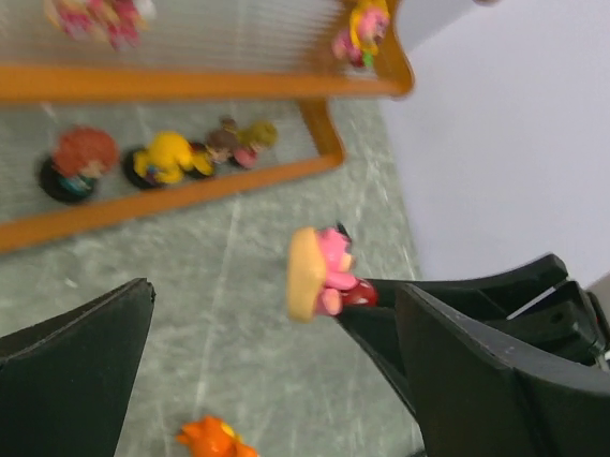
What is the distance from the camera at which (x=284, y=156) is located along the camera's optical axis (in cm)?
58.3

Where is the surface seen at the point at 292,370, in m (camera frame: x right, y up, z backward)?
(-0.015, -0.162, -0.473)

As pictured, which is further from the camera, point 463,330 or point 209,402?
point 209,402

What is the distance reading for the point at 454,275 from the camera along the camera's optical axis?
775mm

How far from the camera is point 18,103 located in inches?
7.81

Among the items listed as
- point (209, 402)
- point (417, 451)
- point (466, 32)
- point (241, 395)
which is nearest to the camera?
point (209, 402)

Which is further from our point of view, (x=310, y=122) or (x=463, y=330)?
(x=310, y=122)

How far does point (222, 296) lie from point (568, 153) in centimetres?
57.4

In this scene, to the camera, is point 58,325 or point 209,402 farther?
point 209,402

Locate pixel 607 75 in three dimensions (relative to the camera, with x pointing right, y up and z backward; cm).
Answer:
(44.5, 22.5, -63.5)

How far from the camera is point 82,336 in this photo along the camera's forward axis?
0.314 feet

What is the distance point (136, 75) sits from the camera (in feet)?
0.814

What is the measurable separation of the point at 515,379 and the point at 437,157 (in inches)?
30.88

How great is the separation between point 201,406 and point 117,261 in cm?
15.4

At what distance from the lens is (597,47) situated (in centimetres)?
64.5

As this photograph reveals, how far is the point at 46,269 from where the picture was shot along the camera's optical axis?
1.063ft

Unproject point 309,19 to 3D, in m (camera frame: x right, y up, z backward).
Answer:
(0.004, 0.224, -0.455)

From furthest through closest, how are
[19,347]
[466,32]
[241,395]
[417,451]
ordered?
1. [466,32]
2. [417,451]
3. [241,395]
4. [19,347]

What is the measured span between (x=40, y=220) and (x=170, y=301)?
135mm

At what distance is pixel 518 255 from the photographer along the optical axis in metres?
0.704

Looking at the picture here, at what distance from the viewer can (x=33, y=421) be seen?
0.254 ft

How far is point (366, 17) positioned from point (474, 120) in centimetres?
41.6

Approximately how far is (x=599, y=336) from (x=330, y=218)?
1.441ft
